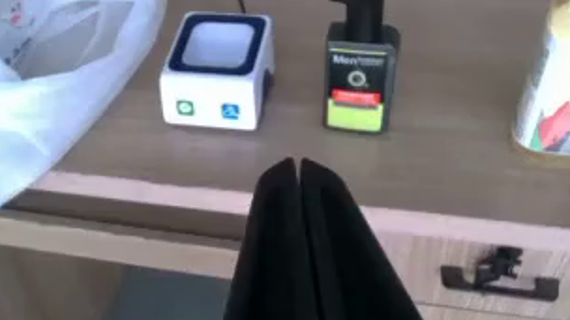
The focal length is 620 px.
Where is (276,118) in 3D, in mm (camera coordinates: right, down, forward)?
(-11, -41, 611)

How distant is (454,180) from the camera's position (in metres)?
0.55

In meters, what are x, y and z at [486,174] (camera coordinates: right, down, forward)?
(0.176, 0.013, 0.552)

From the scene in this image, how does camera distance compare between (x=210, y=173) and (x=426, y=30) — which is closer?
(x=210, y=173)

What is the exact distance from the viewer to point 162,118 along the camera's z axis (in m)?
0.61

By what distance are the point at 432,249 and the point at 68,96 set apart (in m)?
0.35

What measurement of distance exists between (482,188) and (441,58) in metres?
0.19

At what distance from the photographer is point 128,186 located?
1.798ft

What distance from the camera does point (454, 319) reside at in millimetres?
630

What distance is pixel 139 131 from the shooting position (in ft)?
1.95

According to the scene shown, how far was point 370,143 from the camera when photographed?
22.94 inches

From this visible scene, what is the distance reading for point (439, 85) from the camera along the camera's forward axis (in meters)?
0.64

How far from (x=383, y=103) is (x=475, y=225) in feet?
0.44

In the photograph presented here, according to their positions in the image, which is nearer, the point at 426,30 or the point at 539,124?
the point at 539,124

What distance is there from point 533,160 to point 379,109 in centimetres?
14.5

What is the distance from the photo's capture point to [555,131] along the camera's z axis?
53.2cm

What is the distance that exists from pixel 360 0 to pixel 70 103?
0.875 feet

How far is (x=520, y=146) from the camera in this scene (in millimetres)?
572

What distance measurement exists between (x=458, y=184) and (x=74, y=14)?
49.0cm

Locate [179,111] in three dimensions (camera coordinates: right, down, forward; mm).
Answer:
(-104, -47, 584)
